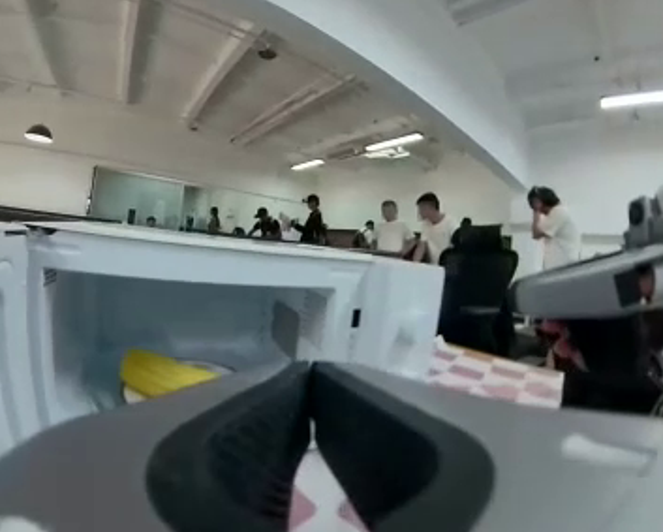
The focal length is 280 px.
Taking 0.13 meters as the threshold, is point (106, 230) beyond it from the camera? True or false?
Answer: true
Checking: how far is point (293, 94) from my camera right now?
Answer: The camera is separated from point (293, 94) by 3.92 meters.
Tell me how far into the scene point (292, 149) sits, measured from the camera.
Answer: The distance between the camera and point (292, 149) comes out to 5.41 meters.
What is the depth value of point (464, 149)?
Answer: The distance between the lens and point (464, 149) is 2.74 meters.
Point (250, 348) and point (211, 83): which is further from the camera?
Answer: Between point (250, 348) and point (211, 83), the object deeper in the scene is point (211, 83).
